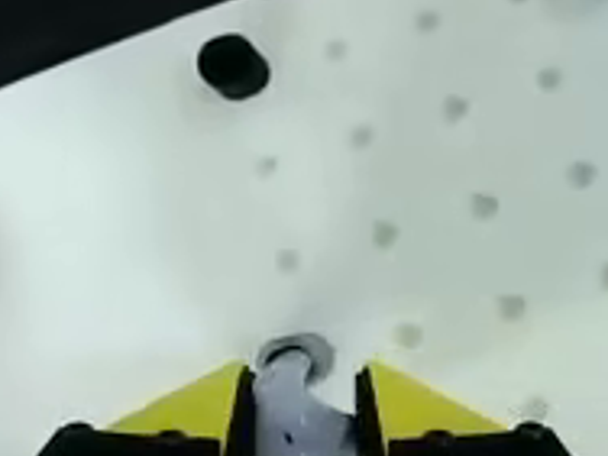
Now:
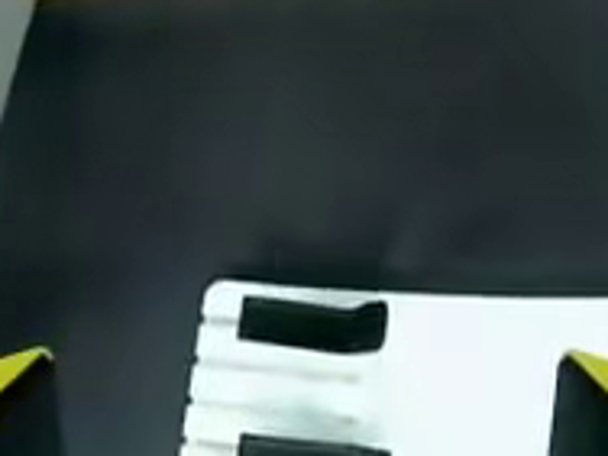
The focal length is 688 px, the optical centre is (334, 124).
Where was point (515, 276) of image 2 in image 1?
[40, 42]
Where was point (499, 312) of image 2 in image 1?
[11, 102]
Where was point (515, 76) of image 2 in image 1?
out of view
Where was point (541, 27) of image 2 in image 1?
out of view
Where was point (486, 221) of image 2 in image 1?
out of view
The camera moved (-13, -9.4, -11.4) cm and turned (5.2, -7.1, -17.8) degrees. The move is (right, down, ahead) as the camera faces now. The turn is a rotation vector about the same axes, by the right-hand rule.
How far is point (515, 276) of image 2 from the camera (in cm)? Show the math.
Match in image 1: (40, 42)
Lens distortion: too large to triangulate
Depth by eye ≈ 29.5 cm
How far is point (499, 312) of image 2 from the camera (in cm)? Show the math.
Match in image 1: (11, 102)
Lens distortion: too large to triangulate
Depth by eye ≈ 28.5 cm
